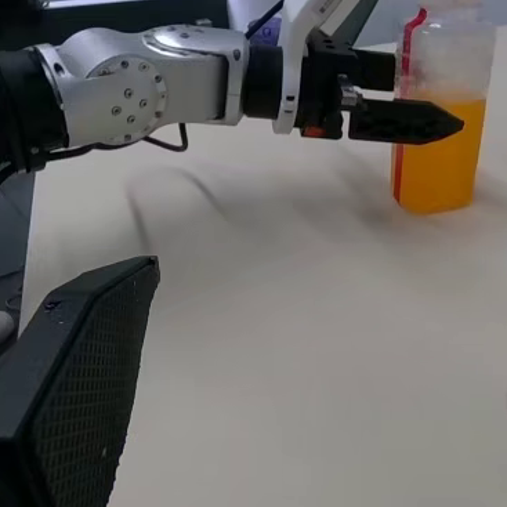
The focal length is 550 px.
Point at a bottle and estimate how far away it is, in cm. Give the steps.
Pixel: (448, 44)
Edge pixels: (397, 89), (485, 97)
Size in pixels = √((485 - 397)² + (97 - 89)²) = 88 px
True size ≈ 5.9 cm
Depth = focal length · true size / size in pixels = 550 · 5.9 / 88 = 36.9 cm
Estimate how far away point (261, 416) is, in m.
0.260
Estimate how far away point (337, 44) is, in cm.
36.2
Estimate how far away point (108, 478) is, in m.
0.075
